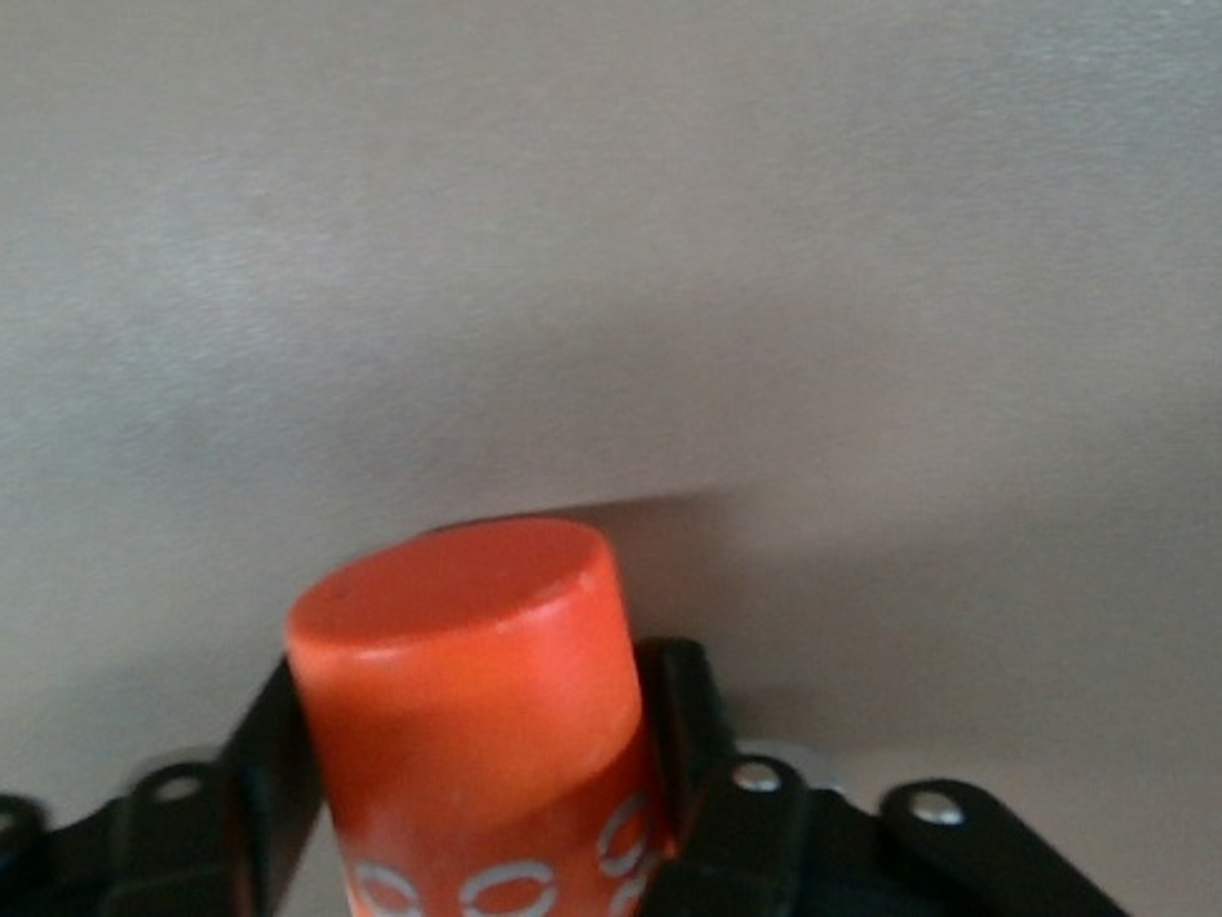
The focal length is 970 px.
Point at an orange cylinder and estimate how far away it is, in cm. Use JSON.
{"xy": [462, 655], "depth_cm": 11.7}
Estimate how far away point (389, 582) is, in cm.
13.7
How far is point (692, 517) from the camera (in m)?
0.147
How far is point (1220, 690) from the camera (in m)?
0.135
